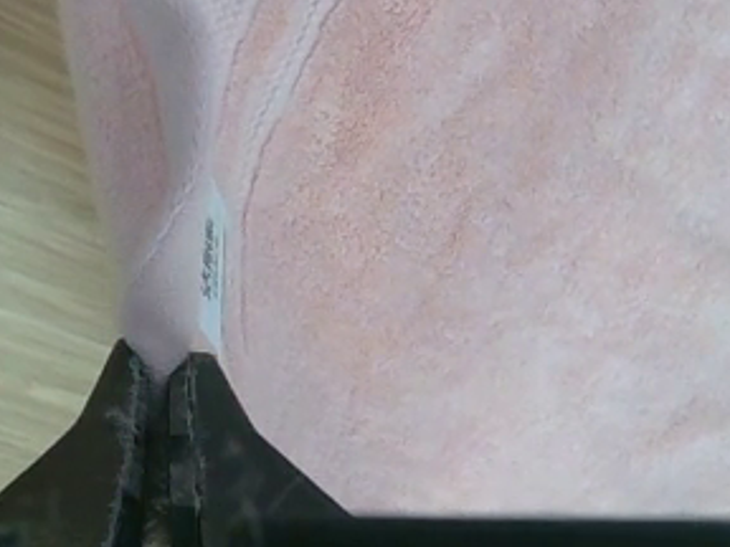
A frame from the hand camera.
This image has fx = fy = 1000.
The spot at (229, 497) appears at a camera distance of 8.5 centimeters.
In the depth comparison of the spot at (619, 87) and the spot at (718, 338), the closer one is the spot at (619, 87).
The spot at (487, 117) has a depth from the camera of 31.1 centimeters.
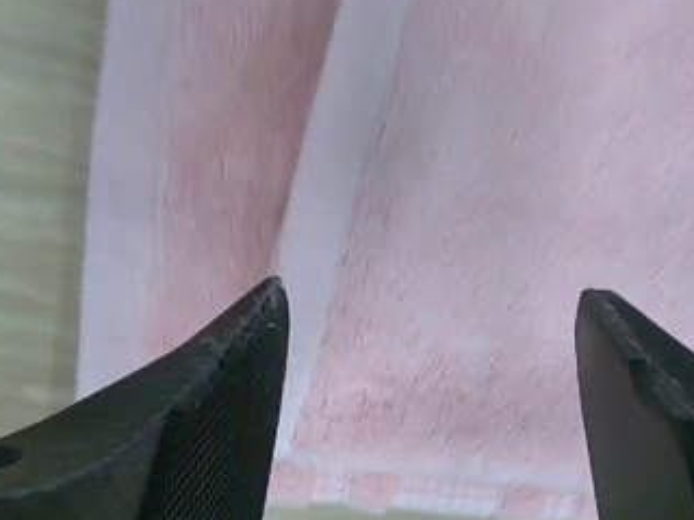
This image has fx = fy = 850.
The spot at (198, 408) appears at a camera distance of 9.7 centimeters.
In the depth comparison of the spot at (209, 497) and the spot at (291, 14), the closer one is the spot at (209, 497).
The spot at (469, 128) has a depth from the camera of 20.9 centimeters.
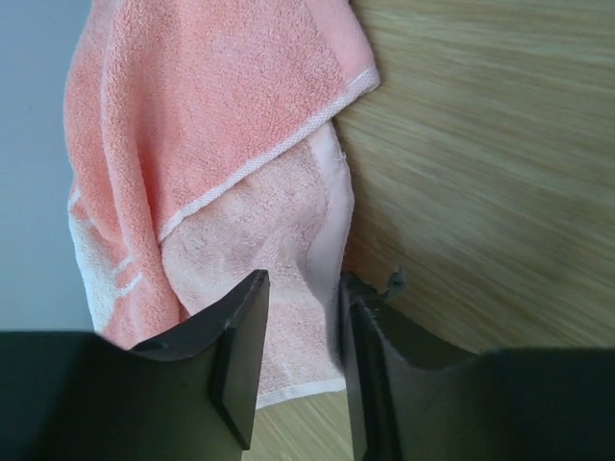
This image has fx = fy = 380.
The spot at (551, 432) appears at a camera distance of 2.9 centimeters.
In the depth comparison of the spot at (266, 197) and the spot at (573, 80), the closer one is the spot at (573, 80).
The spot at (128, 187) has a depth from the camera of 20.0 centimeters.
